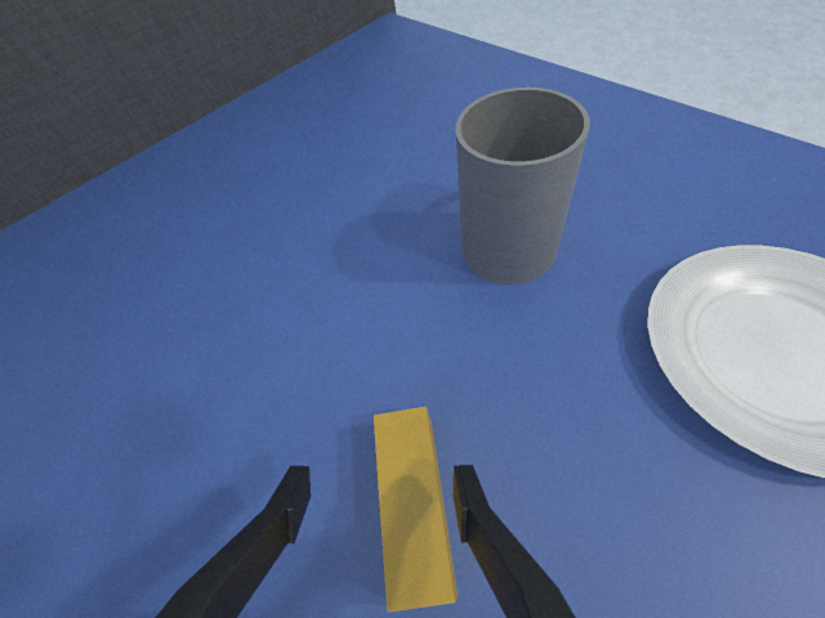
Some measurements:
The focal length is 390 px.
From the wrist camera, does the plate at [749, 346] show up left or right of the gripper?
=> Confirmed: right.
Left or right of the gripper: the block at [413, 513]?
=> I'd say right.
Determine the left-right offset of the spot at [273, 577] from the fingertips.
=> Should be 6.2 cm to the left.
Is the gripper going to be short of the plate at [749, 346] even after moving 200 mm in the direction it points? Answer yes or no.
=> No
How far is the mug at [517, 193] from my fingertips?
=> 16.7 cm.
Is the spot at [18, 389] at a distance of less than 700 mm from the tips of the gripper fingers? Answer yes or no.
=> Yes
